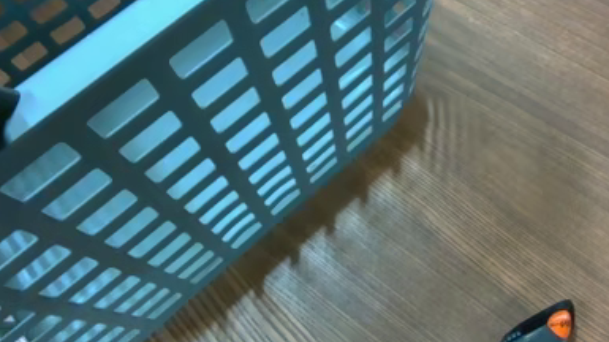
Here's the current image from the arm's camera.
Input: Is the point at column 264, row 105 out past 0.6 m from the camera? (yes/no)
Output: no
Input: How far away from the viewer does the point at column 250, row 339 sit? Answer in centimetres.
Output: 38.6 cm or so.
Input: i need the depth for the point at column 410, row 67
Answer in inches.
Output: The depth is 14.0 in.
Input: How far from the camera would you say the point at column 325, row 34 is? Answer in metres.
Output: Roughly 0.248 m from the viewpoint.
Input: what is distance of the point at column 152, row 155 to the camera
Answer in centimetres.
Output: I'd say 22.5 cm.
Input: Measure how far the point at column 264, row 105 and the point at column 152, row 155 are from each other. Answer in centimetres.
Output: Just about 6.0 cm.
